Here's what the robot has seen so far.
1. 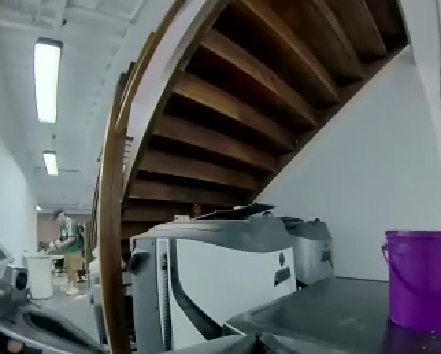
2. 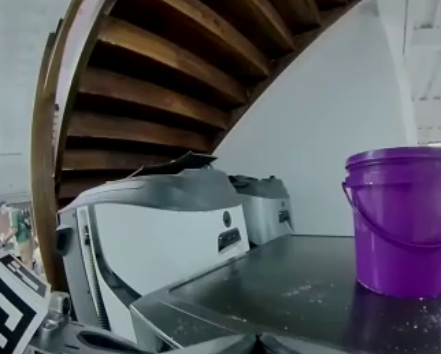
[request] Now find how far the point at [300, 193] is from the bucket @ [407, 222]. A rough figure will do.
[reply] I'd say 4 feet.
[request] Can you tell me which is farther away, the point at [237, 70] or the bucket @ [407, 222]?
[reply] The point at [237, 70] is more distant.
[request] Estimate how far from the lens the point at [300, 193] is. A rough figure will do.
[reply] Its depth is about 5 feet.
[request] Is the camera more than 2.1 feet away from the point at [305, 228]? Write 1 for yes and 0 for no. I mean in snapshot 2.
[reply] 1
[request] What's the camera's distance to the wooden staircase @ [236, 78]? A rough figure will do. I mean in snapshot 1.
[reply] I'd say 4 feet.
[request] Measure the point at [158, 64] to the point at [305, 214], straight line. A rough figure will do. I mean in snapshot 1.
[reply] My estimate is 5 feet.
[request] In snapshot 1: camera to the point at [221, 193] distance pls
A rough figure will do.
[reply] Close to 7 feet.
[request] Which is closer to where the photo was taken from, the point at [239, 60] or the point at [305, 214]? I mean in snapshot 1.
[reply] The point at [239, 60] is nearer.
